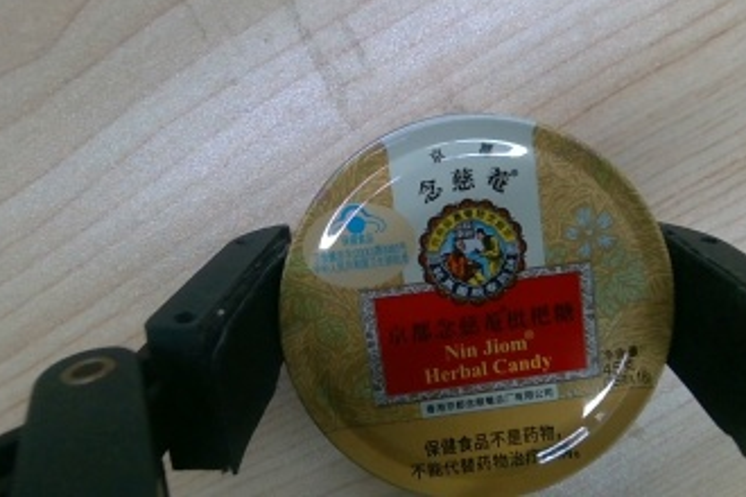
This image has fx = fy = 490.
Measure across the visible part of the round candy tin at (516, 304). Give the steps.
True size: about 6.1 cm
Edges: (281, 304), (672, 304)
Size in the image = 672 - 281 = 391 px
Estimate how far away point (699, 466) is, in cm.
11.7
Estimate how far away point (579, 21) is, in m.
0.107
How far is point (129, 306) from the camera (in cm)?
10.9
